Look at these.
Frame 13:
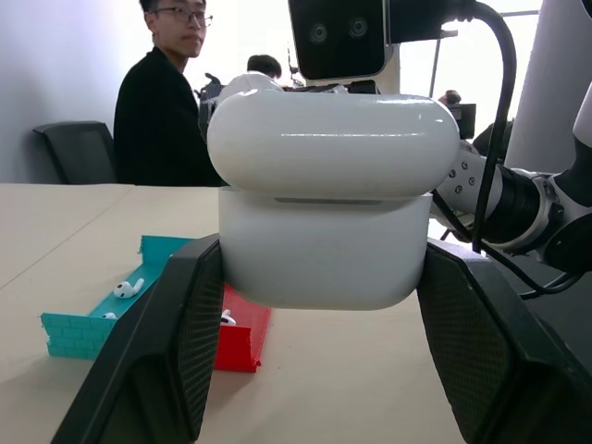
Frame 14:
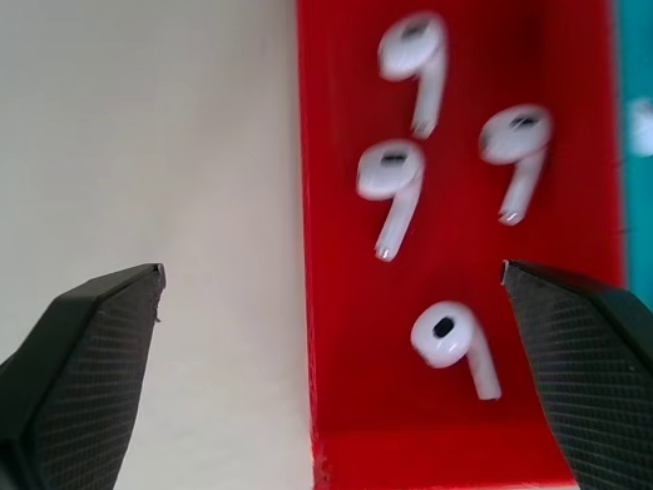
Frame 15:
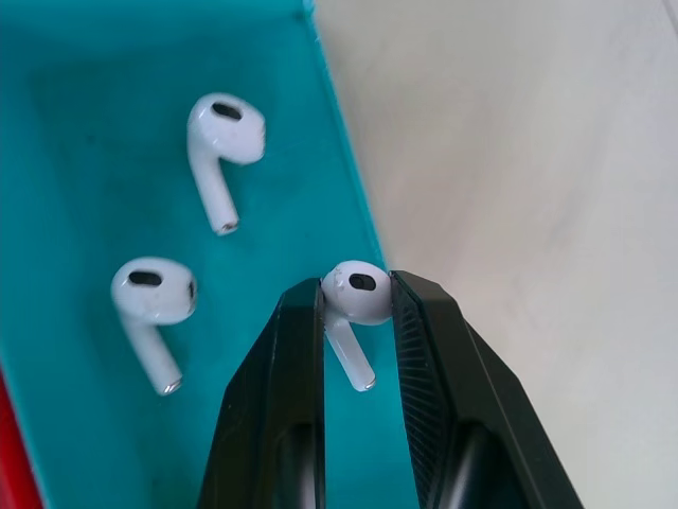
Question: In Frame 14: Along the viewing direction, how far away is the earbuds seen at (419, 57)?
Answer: 15.5 centimetres

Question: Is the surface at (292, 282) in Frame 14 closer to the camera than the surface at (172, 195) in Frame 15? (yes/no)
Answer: No

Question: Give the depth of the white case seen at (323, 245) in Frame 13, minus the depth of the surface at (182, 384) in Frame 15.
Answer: -4.2 centimetres

